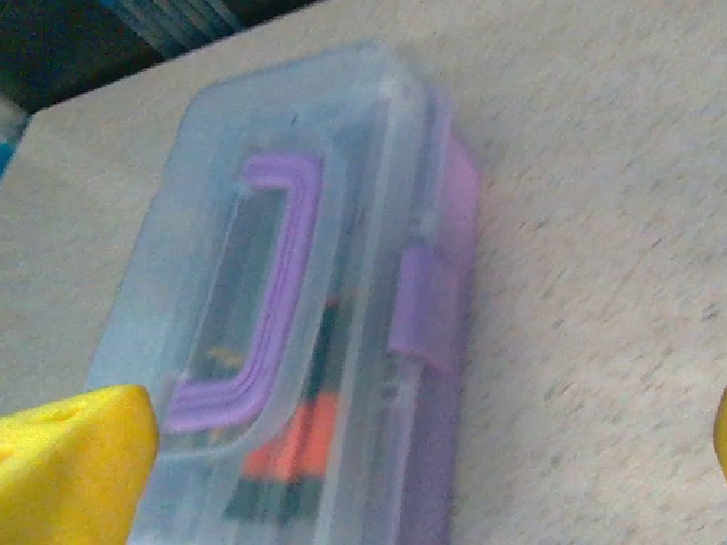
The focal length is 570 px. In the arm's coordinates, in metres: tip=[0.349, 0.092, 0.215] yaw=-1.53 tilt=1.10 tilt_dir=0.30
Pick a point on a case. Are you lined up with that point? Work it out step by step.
Case: at (289, 317)
Where the gripper would land if lowered vertically: (635, 510)
Gap right in the image ≈ -0.103 m
Gap up in the image ≈ 0.064 m
Image right, in the arm's axes = (cos(yaw), sin(yaw)) = (cos(-1.53), sin(-1.53)) = (0.041, -0.999)
Image up, in the arm's axes = (-sin(yaw), cos(yaw)) = (0.999, 0.041)
Move = gap right × image right + gap up × image up = -0.103 × (0.041, -0.999) + 0.064 × (0.999, 0.041) = (0.060, 0.106) m
New position = tip + move = (0.349, 0.092) + (0.060, 0.106) = (0.409, 0.198) m
Distance to move = √(0.060² + 0.106²) = 0.122 m
Lined up (within 0.02 m)? 0.122 ≥ 0.02, so no
